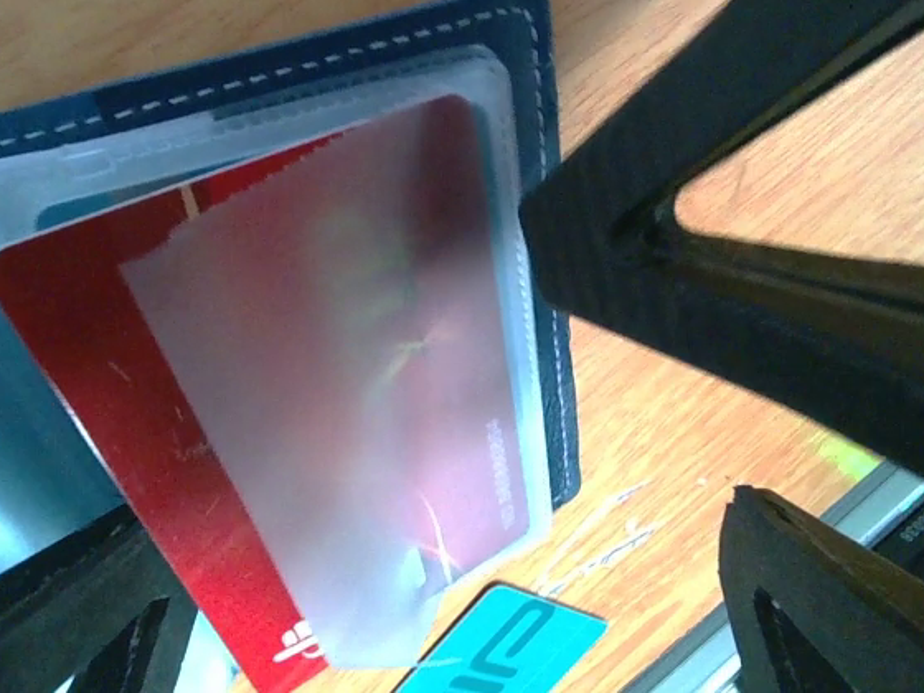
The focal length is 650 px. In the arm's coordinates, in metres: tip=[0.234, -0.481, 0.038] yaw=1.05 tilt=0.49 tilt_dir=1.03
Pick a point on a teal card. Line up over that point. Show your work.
Teal card: pixel (517, 642)
Spot straight below the gripper: (419, 457)
Error right in the picture ~ 0.028 m
Error up in the picture ~ -0.076 m
Picture right, in the arm's axes = (cos(yaw), sin(yaw)) = (cos(1.05), sin(1.05)) = (0.498, 0.867)
Picture up, in the arm's axes = (-sin(yaw), cos(yaw)) = (-0.867, 0.498)
Move = error right * picture right + error up * picture up = 0.028 * (0.498, 0.867) + (-0.076) * (-0.867, 0.498) = (0.080, -0.014) m
New position = tip + move = (0.234, -0.481) + (0.080, -0.014) = (0.314, -0.495) m
Length of the move = sqrt(0.080**2 + (-0.014)**2) = 0.081 m
Lined up already (within 0.02 m)? 0.081 >= 0.02, so no
